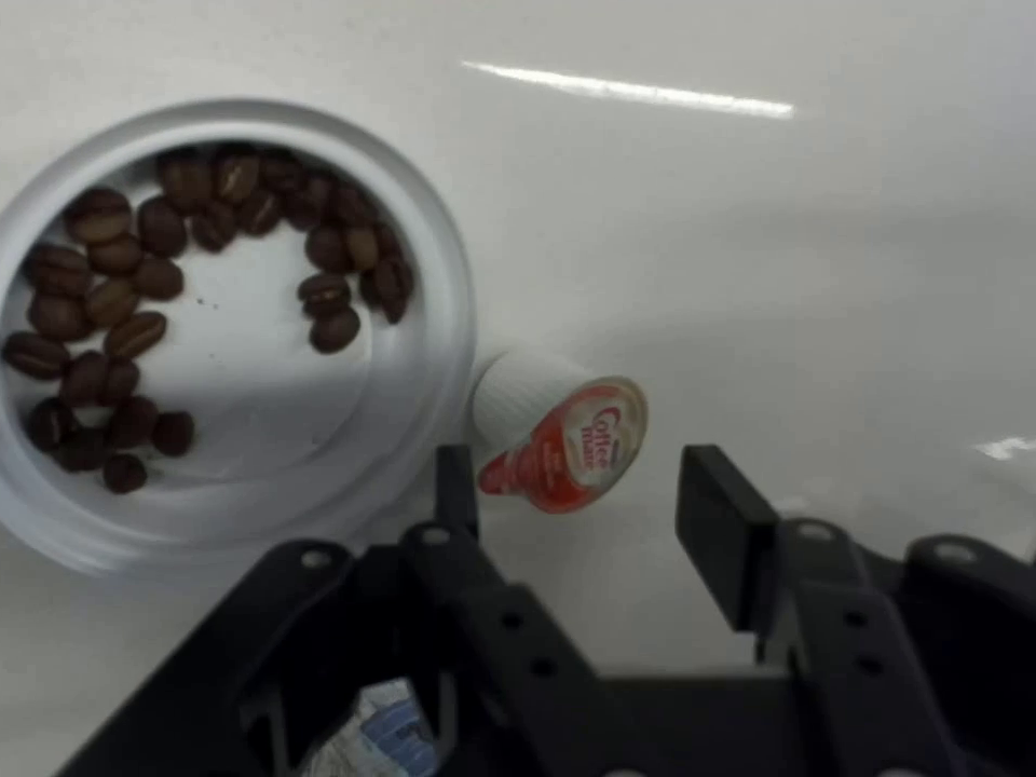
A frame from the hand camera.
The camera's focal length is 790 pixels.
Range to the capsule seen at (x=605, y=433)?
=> 17.7 centimetres
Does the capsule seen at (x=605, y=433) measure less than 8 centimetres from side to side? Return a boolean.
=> true
